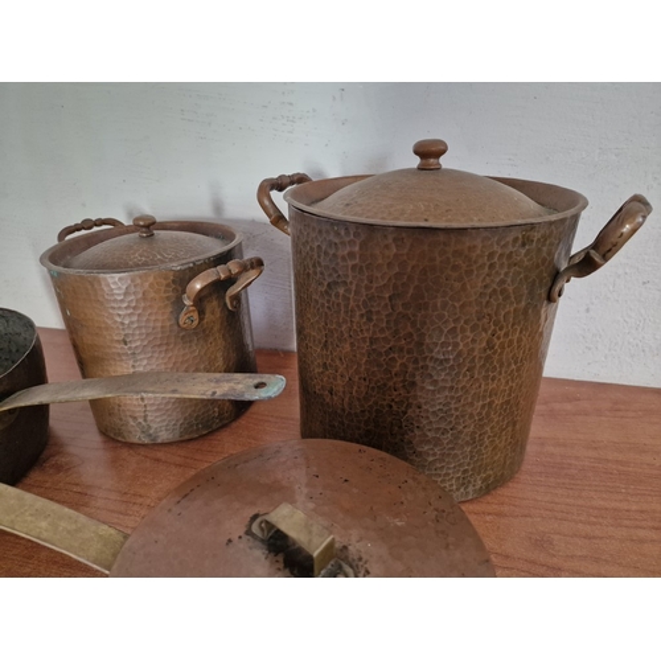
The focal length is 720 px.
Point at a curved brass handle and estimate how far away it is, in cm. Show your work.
Pixel: (603, 243)
Edges: (549, 298), (647, 201)
Span in pixels = sqrt((647 - 549)^2 + (298 - 201)^2) = 138 px
Real span ≈ 9.7 cm
Depth = focal length * real span / span in pixels = 720 * 9.7 / 138 = 50.6 cm
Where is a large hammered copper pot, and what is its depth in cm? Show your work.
Pixel: (432, 307)
Edges: (401, 458), (446, 146)
Span in pixels = sqrt((446 - 401)^2 + (458 - 146)^2) = 315 px
Real span ≈ 23.8 cm
Depth = focal length * real span / span in pixels = 720 * 23.8 / 315 = 54.4 cm
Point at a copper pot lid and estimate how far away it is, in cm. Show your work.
Pixel: (307, 518)
Edges: (138, 526), (466, 516)
Span in pixels = sqrt((466 - 138)^2 + (526 - 516)^2) = 328 px
Real span ≈ 21.5 cm
Depth = focal length * real span / span in pixels = 720 * 21.5 / 328 = 47.2 cm
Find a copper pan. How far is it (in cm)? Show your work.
Pixel: (155, 316)
Edges: (113, 218), (200, 435)
Span in pixels = sqrt((200 - 113)^2 + (435 - 218)^2) = 234 px
Real span ≈ 21.2 cm
Depth = focal length * real span / span in pixels = 720 * 21.2 / 234 = 65.2 cm
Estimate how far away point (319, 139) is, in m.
0.751
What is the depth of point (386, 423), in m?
0.573
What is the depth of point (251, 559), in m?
0.450
